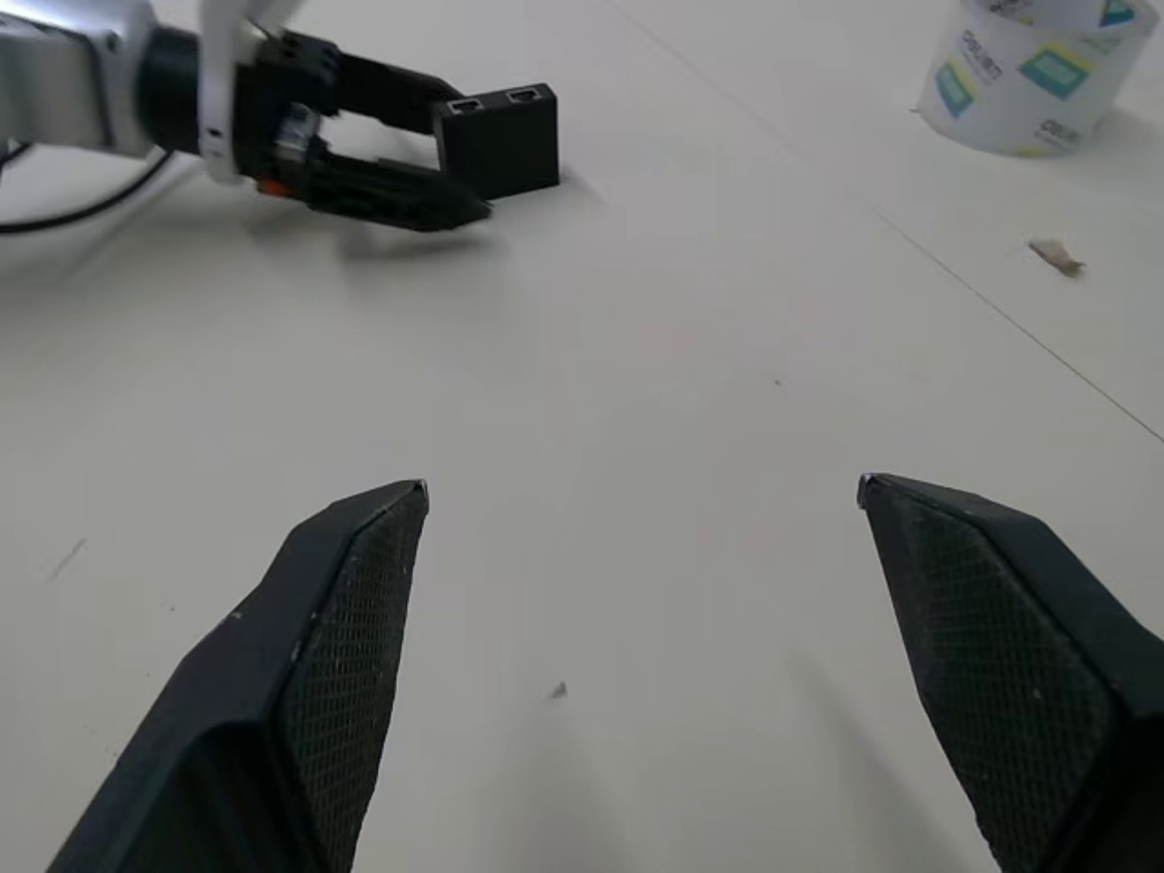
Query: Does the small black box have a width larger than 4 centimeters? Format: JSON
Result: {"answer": true}
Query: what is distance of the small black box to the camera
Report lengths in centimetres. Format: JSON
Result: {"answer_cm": 30.0}
